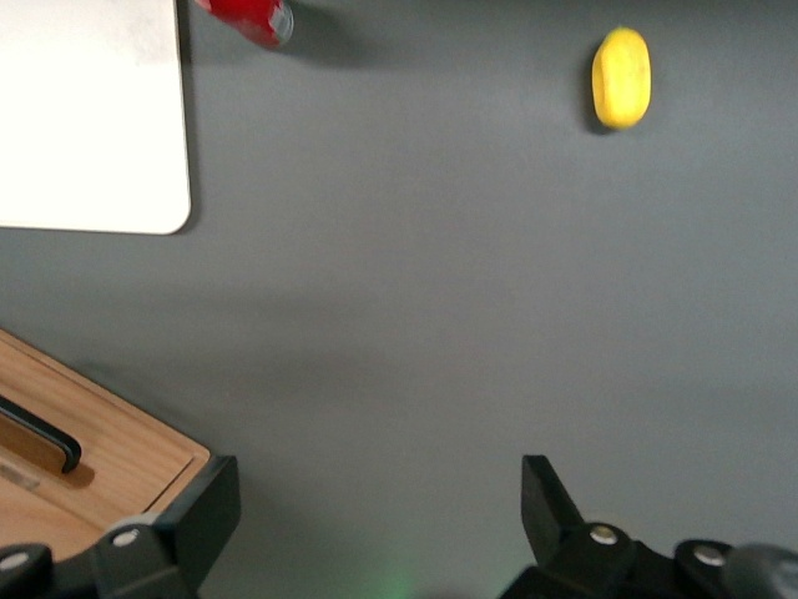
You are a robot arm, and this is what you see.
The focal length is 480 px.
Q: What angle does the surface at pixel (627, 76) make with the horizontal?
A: 8°
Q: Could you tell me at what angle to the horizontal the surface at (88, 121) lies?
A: 0°
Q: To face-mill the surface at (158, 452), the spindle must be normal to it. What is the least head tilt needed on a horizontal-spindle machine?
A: 1°
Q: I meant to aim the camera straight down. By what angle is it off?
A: 15°
